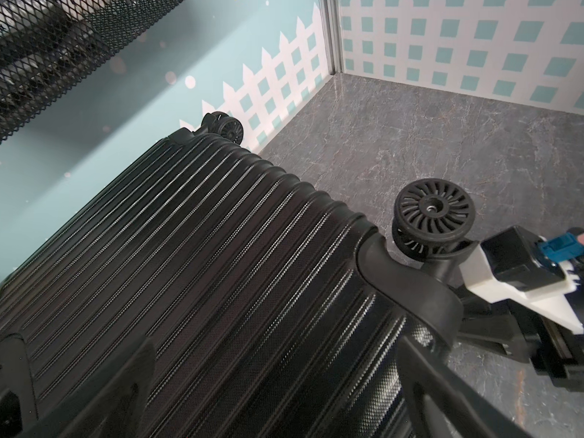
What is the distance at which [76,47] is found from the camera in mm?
210

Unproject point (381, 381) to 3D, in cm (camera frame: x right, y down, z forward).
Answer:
(4.9, 8.4, 14.2)

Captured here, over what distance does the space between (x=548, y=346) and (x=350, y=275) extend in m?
0.18

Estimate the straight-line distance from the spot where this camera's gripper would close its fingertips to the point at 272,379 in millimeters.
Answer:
74

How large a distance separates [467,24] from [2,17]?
67.6 centimetres

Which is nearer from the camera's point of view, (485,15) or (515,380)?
(515,380)

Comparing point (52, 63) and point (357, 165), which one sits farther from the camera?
point (357, 165)

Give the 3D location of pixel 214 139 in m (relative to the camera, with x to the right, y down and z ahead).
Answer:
(-0.098, -0.094, 0.300)

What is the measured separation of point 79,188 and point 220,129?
0.28 meters

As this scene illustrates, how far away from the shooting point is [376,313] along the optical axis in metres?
0.16

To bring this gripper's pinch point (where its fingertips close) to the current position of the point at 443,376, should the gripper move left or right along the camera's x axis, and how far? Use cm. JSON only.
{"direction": "right", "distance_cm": 5.1}

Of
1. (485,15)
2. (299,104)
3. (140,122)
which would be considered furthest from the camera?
(299,104)

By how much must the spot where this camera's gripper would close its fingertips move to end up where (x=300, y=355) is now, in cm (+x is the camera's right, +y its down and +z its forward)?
(1.3, 3.2, 6.1)

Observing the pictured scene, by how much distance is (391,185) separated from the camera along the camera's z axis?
0.45 meters

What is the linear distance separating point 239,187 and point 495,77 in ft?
1.90

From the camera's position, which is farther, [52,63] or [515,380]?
[515,380]

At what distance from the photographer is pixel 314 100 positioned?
0.63 m

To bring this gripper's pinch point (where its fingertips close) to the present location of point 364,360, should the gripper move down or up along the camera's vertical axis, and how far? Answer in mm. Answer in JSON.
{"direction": "down", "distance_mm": 28}

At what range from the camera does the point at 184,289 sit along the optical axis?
0.20m

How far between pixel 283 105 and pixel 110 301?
57.3 cm

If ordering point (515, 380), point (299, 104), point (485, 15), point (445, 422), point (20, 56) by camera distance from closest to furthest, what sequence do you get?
point (445, 422) → point (20, 56) → point (515, 380) → point (485, 15) → point (299, 104)

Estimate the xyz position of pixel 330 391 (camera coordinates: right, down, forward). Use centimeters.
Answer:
(2.1, 9.2, 14.5)

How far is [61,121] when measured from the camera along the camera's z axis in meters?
0.35

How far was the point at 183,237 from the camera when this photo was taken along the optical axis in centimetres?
23.2

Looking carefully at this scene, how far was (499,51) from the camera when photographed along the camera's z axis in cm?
48.5

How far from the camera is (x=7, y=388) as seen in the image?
203mm

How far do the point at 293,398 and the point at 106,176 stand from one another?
0.47 m
